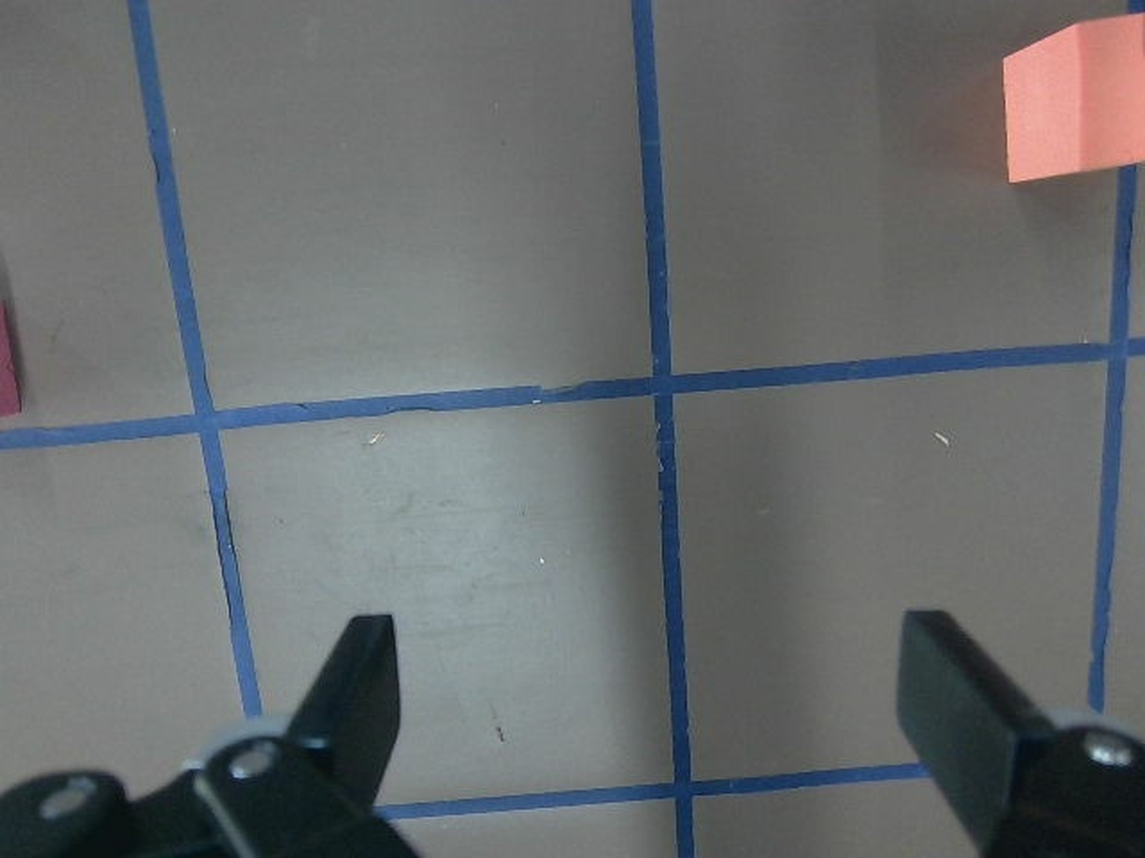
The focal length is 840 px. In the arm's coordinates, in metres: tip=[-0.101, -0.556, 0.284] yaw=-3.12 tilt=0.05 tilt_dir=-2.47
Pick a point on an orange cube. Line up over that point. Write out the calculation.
Orange cube: at (1076, 84)
Where the gripper would land: (602, 403)
Error right in the picture ≈ 0.205 m
Error up in the picture ≈ 0.145 m
Picture right, in the arm's axes = (cos(yaw), sin(yaw)) = (cos(-3.12), sin(-3.12)) = (-1.000, -0.022)
Picture up, in the arm's axes = (-sin(yaw), cos(yaw)) = (0.022, -1.000)
Move = error right × picture right + error up × picture up = 0.205 × (-1.000, -0.022) + 0.145 × (0.022, -1.000) = (-0.202, -0.150) m
Goal = tip + move = (-0.101, -0.556) + (-0.202, -0.150) = (-0.303, -0.706) m
Distance to move = √((-0.202)² + (-0.150)²) = 0.252 m
Already lined up (within 0.02 m)? 0.252 ≥ 0.02, so no
